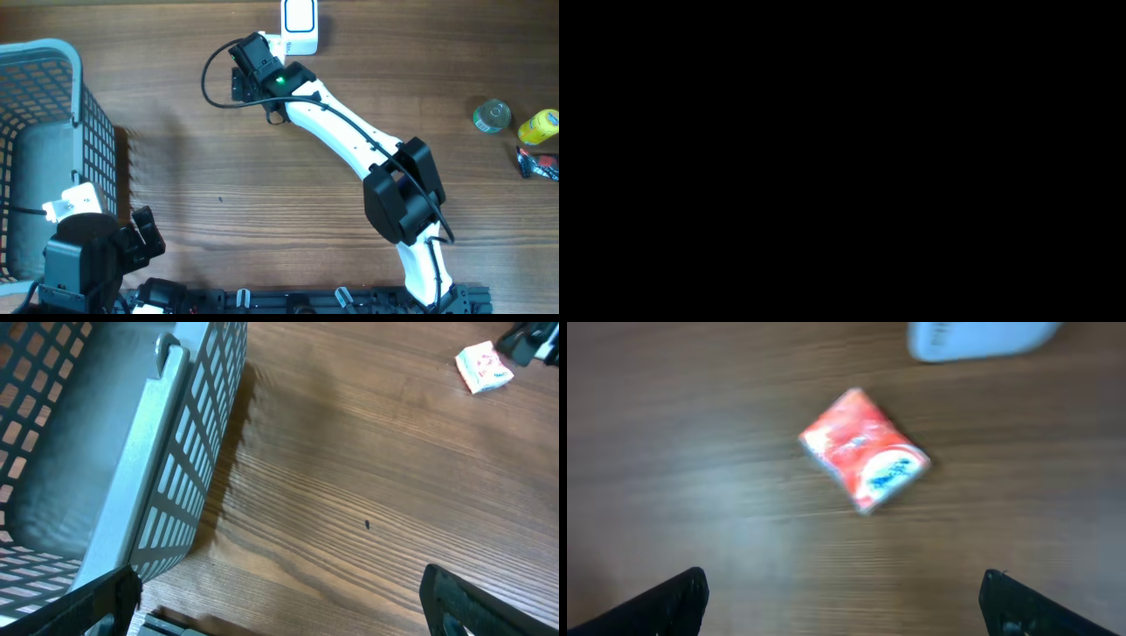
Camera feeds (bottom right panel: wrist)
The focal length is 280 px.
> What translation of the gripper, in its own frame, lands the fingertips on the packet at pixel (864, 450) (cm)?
right by 1; up by 1; forward by 11
